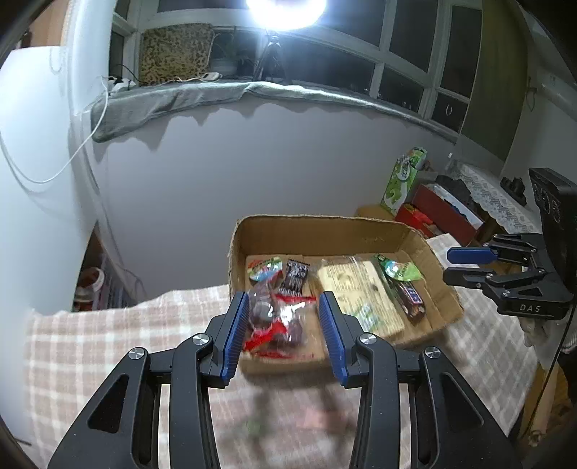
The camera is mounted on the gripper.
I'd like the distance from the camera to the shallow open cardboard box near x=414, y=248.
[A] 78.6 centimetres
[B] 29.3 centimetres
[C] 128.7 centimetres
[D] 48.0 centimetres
[B] 29.3 centimetres
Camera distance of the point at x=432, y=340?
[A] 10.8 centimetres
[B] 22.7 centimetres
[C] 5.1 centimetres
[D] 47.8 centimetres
[B] 22.7 centimetres
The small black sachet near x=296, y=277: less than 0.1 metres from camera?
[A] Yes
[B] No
[B] No
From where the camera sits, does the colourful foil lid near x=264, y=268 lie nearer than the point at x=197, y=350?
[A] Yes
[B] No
[B] No
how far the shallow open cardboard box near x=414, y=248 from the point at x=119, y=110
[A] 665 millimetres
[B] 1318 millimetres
[A] 665 millimetres
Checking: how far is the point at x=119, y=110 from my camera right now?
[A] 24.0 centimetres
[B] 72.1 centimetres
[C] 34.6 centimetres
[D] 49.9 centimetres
[C] 34.6 centimetres
